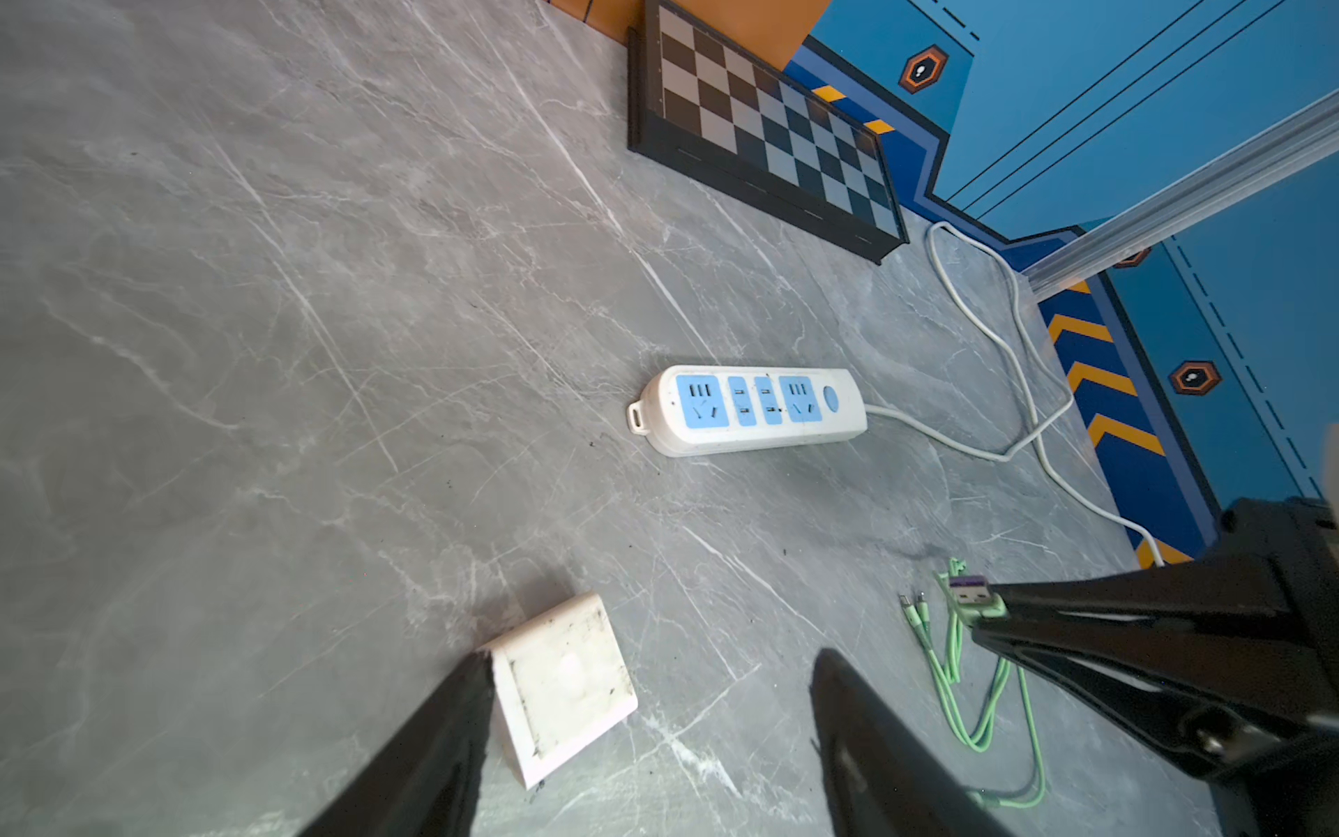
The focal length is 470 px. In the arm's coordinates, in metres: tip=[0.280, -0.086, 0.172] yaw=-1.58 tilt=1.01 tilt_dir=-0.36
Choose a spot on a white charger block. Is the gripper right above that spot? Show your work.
White charger block: at (560, 672)
Going straight down, the gripper lands at: (494, 663)
Error right in the picture ~ 0.022 m
Error up in the picture ~ -0.004 m
Picture right, in the arm's axes = (cos(yaw), sin(yaw)) = (cos(-1.58), sin(-1.58)) = (-0.009, -1.000)
Picture up, in the arm's axes = (-sin(yaw), cos(yaw)) = (1.000, -0.009)
Move = error right * picture right + error up * picture up = 0.022 * (-0.009, -1.000) + (-0.004) * (1.000, -0.009) = (-0.004, -0.022) m
New position = tip + move = (0.280, -0.086) + (-0.004, -0.022) = (0.276, -0.108) m
Distance to move = sqrt((-0.004)**2 + (-0.022)**2) = 0.022 m
Lined up (within 0.02 m)? 0.022 >= 0.02, so no
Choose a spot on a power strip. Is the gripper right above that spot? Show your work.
Power strip: at (704, 408)
Going straight down, the gripper lands at: (494, 663)
Error right in the picture ~ 0.104 m
Error up in the picture ~ 0.134 m
Picture right, in the arm's axes = (cos(yaw), sin(yaw)) = (cos(-1.58), sin(-1.58)) = (-0.009, -1.000)
Picture up, in the arm's axes = (-sin(yaw), cos(yaw)) = (1.000, -0.009)
Move = error right * picture right + error up * picture up = 0.104 * (-0.009, -1.000) + 0.134 * (1.000, -0.009) = (0.133, -0.105) m
New position = tip + move = (0.280, -0.086) + (0.133, -0.105) = (0.413, -0.191) m
Distance to move = sqrt(0.133**2 + (-0.105)**2) = 0.169 m
Lined up (within 0.02 m)? 0.169 >= 0.02, so no
